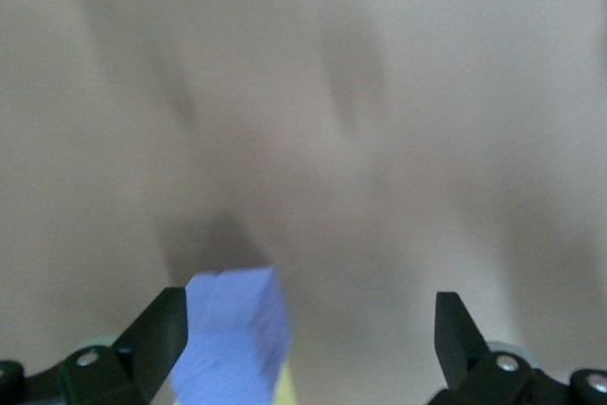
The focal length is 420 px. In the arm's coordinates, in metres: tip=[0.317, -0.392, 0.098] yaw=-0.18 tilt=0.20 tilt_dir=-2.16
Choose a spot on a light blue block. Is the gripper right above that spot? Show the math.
Light blue block: at (227, 367)
Where the gripper would land: (335, 206)
Offset right in the image ≈ -0.058 m
Offset up in the image ≈ -0.074 m
Image right, in the arm's axes = (cos(yaw), sin(yaw)) = (cos(-0.18), sin(-0.18)) = (0.984, -0.179)
Image up, in the arm's axes = (-sin(yaw), cos(yaw)) = (0.179, 0.984)
Move = offset right · image right + offset up · image up = -0.058 · (0.984, -0.179) + (-0.074) · (0.179, 0.984) = (-0.070, -0.062) m
Target = tip + move = (0.317, -0.392) + (-0.070, -0.062) = (0.247, -0.454) m
Distance to move = √((-0.070)² + (-0.062)²) = 0.094 m
Lined up (within 0.02 m)? 0.094 ≥ 0.02, so no
